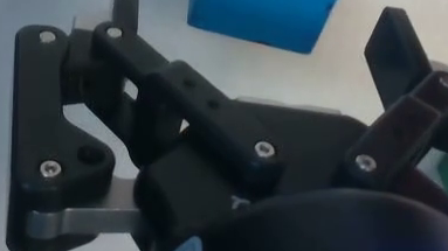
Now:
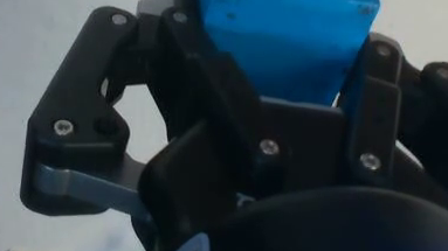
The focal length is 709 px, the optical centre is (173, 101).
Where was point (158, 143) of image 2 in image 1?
out of view
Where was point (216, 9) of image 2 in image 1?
moved
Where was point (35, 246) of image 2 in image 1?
out of view
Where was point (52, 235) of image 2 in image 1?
out of view
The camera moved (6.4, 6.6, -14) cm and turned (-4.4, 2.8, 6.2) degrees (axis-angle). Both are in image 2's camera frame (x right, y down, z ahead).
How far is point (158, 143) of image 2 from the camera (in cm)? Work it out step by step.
Same point in image 1: out of view, so can't triangulate
Depth by eye ~ 62.5 cm
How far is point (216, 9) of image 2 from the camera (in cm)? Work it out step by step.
Same point in image 1: it moved, so can't triangulate
Depth by eye ~ 17.8 cm
